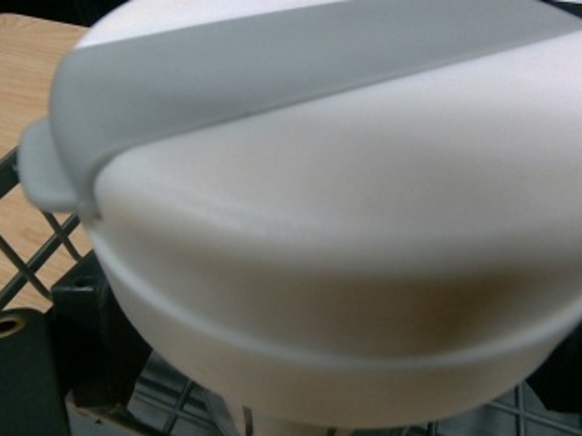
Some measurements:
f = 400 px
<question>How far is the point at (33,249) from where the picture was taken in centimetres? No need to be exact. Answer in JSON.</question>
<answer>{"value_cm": 23}</answer>
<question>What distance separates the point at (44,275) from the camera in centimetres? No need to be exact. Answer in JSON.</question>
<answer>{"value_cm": 21}</answer>
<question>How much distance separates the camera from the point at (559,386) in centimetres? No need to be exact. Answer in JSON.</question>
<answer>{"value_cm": 7}</answer>
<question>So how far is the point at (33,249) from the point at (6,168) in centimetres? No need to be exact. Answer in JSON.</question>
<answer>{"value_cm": 12}</answer>
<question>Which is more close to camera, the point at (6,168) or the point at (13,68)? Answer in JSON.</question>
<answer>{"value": "point at (6,168)"}</answer>
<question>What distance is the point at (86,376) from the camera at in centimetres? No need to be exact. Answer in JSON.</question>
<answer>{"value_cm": 7}</answer>
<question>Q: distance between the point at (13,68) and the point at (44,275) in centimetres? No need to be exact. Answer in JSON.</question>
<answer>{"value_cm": 26}</answer>
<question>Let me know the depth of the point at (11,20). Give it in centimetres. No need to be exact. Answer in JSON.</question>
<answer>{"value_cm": 43}</answer>
